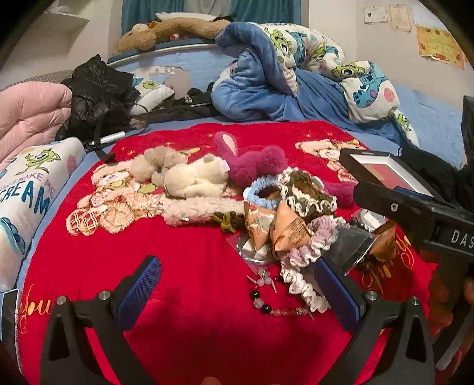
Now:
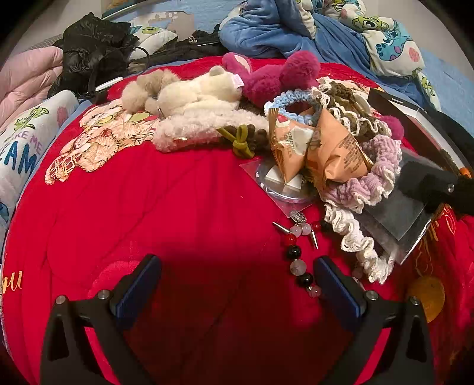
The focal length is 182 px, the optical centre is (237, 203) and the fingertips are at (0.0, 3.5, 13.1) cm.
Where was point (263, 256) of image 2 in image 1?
[240, 299]
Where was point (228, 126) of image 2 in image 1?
[217, 212]
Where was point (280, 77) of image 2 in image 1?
[255, 166]
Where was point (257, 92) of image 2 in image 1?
[239, 178]
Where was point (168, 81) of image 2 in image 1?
[170, 158]
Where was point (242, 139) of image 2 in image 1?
[227, 222]
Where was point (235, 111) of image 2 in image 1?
[222, 198]
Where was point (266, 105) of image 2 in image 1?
[244, 191]
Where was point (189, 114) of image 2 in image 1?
[190, 201]
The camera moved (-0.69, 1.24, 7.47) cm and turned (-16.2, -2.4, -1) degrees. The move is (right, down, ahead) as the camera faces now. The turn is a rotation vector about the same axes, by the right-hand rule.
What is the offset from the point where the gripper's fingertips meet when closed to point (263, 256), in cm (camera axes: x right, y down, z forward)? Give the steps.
In image 1: (240, 299)
Lens distortion: too large to triangulate
Estimated depth ≈ 10.5 cm
Right of the camera = (x - centre x) * depth / focal length = (263 - 237) * 10.5 / 182 = 1.5 cm
Down from the camera = (y - centre y) * depth / focal length = (256 - 203) * 10.5 / 182 = 3.1 cm
Offset = (right, down, depth) - fingertips = (1.5, 3.1, 10.5) - (0.0, 3.5, 13.1) = (1.5, -0.4, -2.6) cm
Would closing now pinch that exact spot? yes
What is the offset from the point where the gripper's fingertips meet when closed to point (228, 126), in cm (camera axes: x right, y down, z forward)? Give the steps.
In image 1: (217, 212)
Lens distortion: too large to triangulate
Estimated depth ≈ 13.9 cm
Right of the camera ≈ -0.7 cm
Down from the camera ≈ -6.3 cm
Offset = (right, down, depth) - fingertips = (-0.7, -6.3, 13.9) - (0.0, 3.5, 13.1) = (-0.7, -9.8, 0.8) cm
Would closing now pinch that exact spot? no
